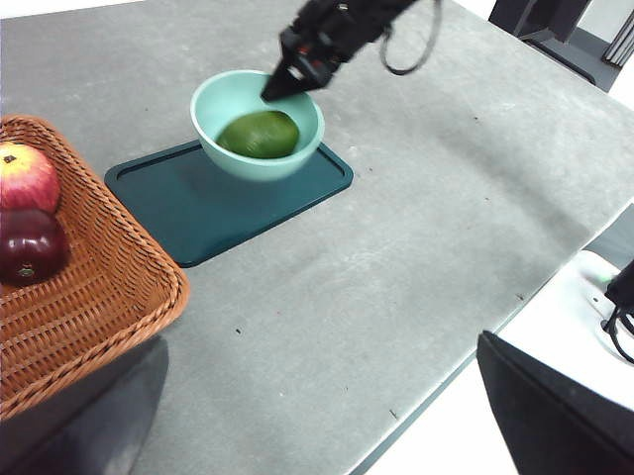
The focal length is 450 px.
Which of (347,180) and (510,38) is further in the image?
(510,38)

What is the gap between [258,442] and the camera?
1.187ft

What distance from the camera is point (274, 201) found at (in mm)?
532

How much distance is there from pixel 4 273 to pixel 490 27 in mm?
1042

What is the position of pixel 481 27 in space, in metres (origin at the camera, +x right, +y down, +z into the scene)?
(0.352, -0.472, 1.010)

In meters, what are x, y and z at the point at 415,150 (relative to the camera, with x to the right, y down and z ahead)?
(0.134, -0.128, 0.660)

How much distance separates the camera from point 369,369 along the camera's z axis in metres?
0.421

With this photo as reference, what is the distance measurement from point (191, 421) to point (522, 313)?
0.365 m

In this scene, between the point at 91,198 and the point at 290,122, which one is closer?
the point at 91,198

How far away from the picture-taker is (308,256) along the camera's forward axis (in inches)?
19.41

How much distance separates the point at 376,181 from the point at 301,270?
7.41 inches

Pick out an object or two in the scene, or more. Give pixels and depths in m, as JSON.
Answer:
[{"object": "avocado", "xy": [259, 134], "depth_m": 0.500}, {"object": "bowl", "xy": [213, 104], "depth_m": 0.495}, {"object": "tray", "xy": [199, 203], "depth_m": 0.508}]

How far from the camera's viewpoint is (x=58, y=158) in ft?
1.450

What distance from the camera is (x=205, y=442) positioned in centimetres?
35.4

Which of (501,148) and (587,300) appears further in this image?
(501,148)

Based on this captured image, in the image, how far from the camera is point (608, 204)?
2.197 ft

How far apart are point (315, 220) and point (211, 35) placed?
0.430 m

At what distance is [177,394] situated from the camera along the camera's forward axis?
0.374 metres
